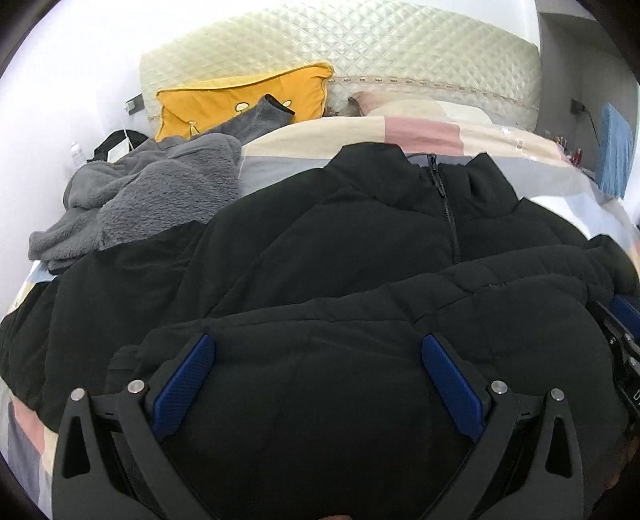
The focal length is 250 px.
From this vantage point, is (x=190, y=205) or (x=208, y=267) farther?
(x=190, y=205)

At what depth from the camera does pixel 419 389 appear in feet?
0.303

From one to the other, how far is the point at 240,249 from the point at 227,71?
0.869 meters

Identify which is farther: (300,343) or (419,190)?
(419,190)

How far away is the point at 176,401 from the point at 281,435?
0.139 ft

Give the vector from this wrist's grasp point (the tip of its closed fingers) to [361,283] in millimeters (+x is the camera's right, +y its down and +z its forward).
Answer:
(28, -22, 25)

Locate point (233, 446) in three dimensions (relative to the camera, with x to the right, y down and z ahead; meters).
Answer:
(-0.032, 0.070, 0.071)

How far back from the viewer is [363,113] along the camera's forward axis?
25.57 inches

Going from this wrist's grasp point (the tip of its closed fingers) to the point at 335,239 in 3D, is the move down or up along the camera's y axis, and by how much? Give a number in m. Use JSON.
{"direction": "up", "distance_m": 0.052}

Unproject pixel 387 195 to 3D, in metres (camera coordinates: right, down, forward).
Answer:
(0.060, -0.058, 0.198)

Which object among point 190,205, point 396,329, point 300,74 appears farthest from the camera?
point 300,74

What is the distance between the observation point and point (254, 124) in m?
0.540

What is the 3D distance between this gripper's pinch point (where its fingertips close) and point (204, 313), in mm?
80

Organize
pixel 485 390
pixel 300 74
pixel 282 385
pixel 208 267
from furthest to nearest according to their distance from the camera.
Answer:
pixel 300 74, pixel 208 267, pixel 282 385, pixel 485 390

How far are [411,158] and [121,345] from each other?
18.56 inches

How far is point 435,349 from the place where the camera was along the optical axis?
0.315 feet

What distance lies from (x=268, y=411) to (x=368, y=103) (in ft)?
2.593

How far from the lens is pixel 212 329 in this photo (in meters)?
0.123

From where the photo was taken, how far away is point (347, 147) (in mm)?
266

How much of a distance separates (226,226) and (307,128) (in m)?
0.324

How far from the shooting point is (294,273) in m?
0.164

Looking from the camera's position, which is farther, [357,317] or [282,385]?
[357,317]

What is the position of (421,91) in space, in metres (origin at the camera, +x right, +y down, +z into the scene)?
(0.376, -0.617, 0.665)

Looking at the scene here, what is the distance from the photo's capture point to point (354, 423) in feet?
0.269

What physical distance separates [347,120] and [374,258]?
384mm

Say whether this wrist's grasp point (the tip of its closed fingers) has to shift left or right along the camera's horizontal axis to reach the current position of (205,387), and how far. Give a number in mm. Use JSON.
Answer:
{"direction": "left", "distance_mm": 51}

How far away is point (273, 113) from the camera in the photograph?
1.739 ft
